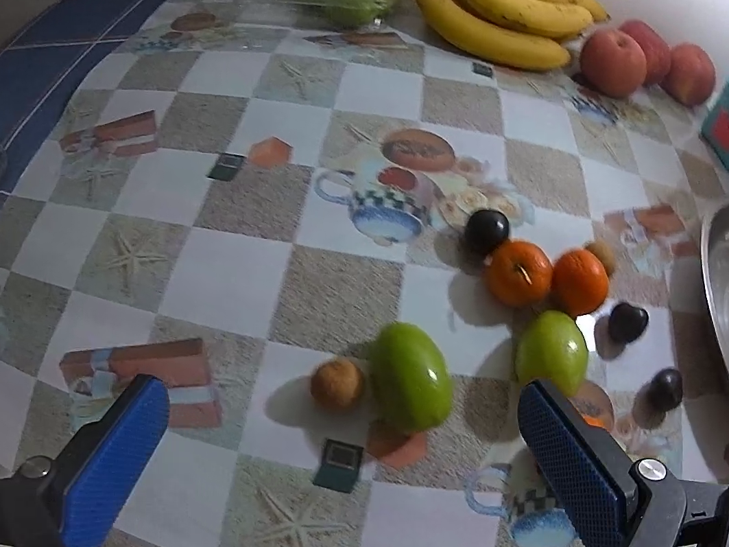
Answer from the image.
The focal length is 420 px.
which way does the green fruit seen at (410,379) need to move to get to the small brown kiwi-like fruit seen at (601,249)? left or right?
A) left
B) right
B)
Is the green fruit seen at (410,379) narrow enough to fit between gripper fingers opened all the way to 2 centimeters?
A) No
B) Yes
A)
The green fruit seen at (410,379) doesn't move. Which direction in the frame, up or down, does the small brown kiwi-like fruit seen at (601,249) have to travel to reach it?
A) down
B) up
A)
